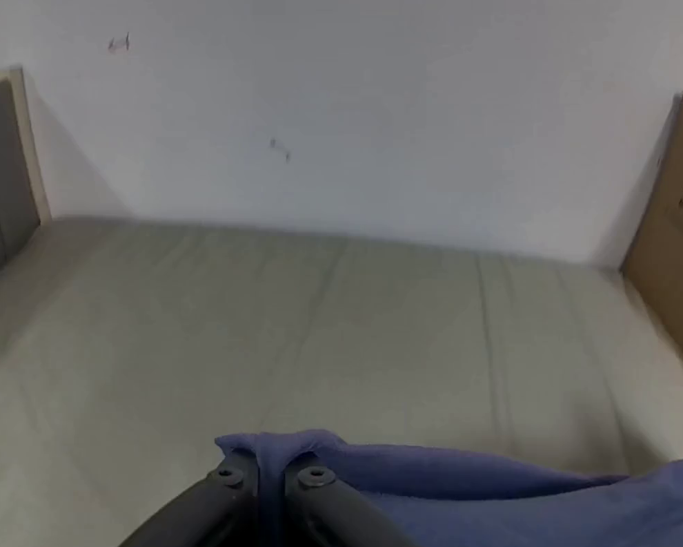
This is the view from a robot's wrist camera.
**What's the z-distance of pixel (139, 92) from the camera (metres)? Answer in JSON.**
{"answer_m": 0.661}

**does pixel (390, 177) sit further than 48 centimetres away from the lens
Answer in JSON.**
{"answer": true}

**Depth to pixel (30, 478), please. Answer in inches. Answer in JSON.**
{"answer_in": 11.1}

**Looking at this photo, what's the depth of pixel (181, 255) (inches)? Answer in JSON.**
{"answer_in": 27.1}

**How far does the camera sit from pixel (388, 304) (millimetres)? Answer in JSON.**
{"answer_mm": 642}

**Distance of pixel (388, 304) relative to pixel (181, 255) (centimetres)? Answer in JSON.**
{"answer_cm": 38.8}

